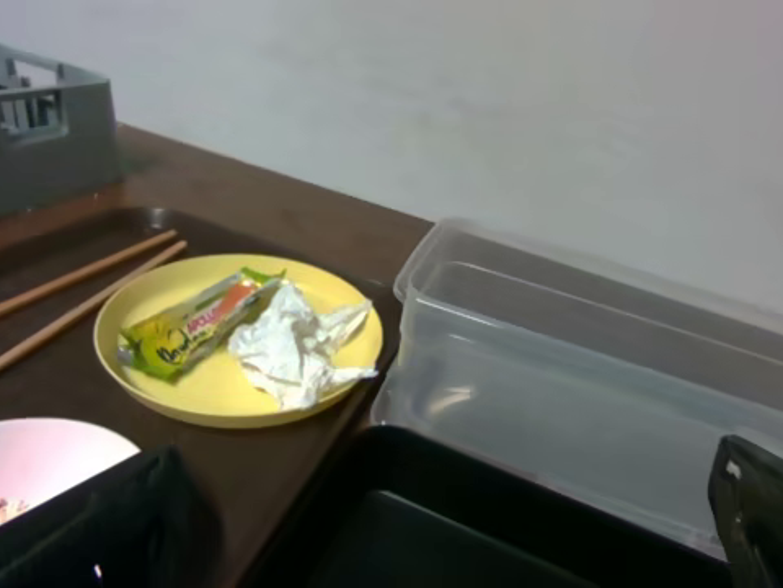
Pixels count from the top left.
With the gripper as reference, the round yellow plate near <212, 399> sits to the left.
For alignment with the black tray near <253, 466>, the direction of travel is left.
The sideways correction needed to align the end effector with the thin wooden chopstick near <90, 304> is 24.5cm to the left.
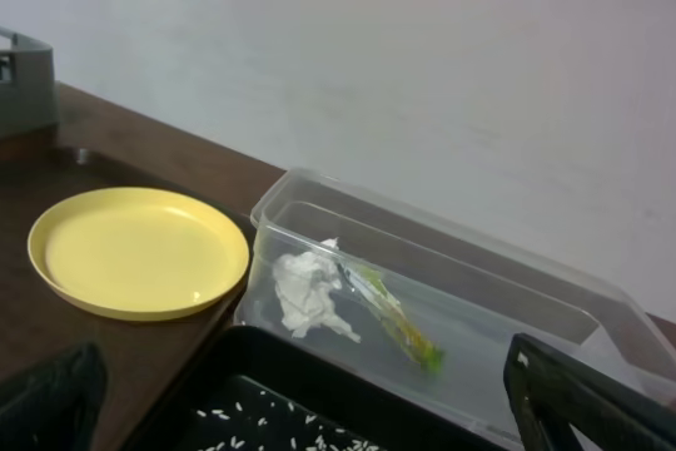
With the gripper as reference, the yellow plate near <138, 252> sits to the left.
For alignment with the black tray near <252, 363>, the direction of travel is left.
